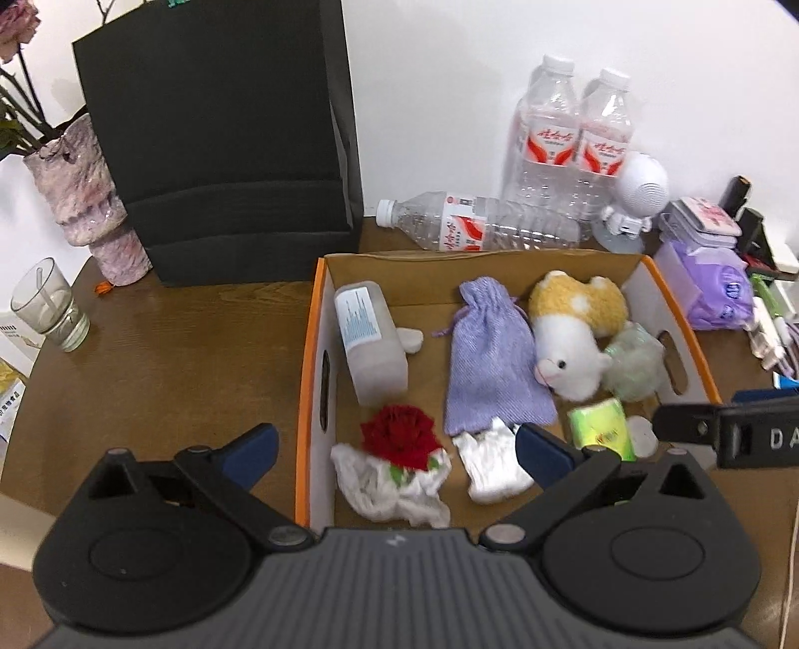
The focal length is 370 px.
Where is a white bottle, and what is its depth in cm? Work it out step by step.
Pixel: (375, 354)
Edges: (345, 350), (398, 336)
Apparent size = sqrt((398 - 345)^2 + (350 - 336)^2) = 55 px
Actual size: about 4.1 cm
Distance from the camera = focal length * actual size / apparent size = 370 * 4.1 / 55 = 27.6 cm
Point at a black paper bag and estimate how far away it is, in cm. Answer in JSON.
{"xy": [220, 107], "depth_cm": 23.9}
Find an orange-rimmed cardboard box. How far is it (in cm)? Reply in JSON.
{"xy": [420, 285], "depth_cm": 34.8}
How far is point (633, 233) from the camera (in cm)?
41.6
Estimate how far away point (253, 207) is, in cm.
32.5
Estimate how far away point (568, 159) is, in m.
0.34
